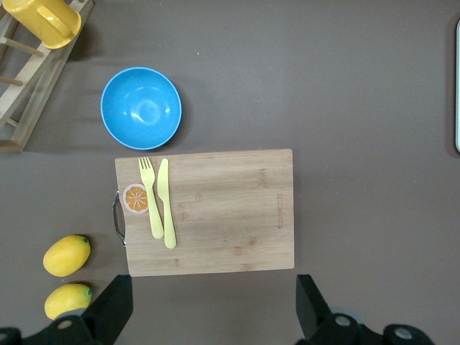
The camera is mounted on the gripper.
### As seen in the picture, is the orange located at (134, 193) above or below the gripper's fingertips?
above

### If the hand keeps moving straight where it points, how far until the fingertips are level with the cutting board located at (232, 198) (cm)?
about 36.4 cm

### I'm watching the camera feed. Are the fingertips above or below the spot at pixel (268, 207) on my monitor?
below

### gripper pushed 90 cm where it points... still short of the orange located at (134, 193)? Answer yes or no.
no

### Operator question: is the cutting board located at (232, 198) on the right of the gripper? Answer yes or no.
yes

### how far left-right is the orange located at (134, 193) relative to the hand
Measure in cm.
17.3 cm to the left

